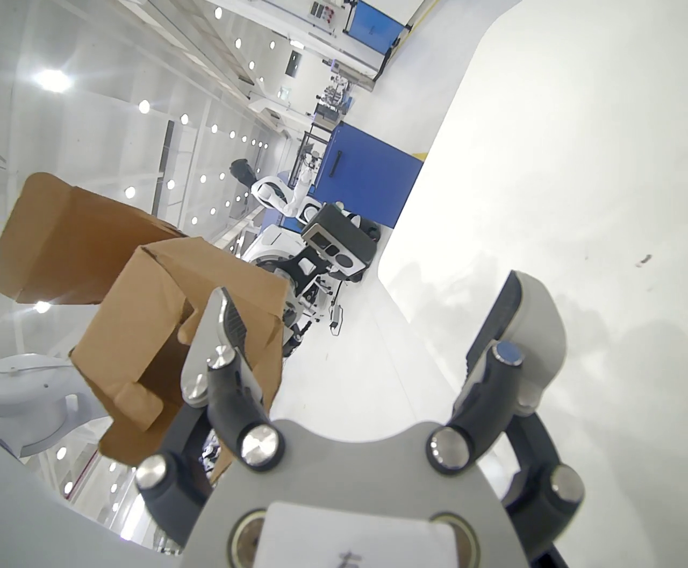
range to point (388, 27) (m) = 4.14
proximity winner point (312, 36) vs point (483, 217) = point (483, 217)
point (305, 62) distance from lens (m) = 5.70
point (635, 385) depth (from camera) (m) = 0.17
